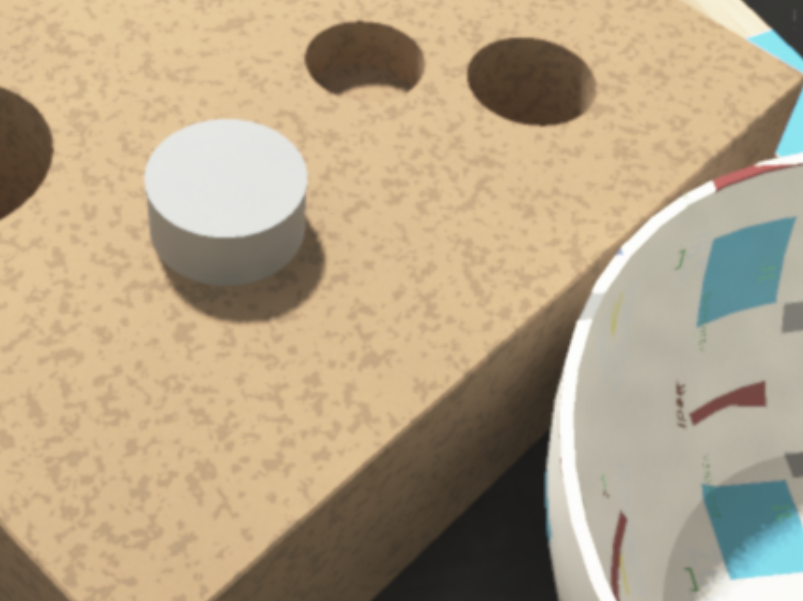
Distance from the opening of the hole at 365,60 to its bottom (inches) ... 0.5 in
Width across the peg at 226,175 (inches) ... 1.0 in
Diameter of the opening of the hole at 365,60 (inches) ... 0.9 in
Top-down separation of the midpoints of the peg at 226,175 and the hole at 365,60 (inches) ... 2.0 in
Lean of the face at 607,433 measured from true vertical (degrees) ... 31 deg
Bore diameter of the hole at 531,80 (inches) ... 1.0 in
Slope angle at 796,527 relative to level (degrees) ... 0 deg
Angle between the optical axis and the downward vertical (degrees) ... 38 deg
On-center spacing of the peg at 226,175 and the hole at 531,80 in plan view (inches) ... 2.7 in
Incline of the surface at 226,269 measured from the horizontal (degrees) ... 90 deg
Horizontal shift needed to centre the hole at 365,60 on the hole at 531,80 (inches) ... 1.3 in
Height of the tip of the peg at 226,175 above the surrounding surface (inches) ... 0.5 in
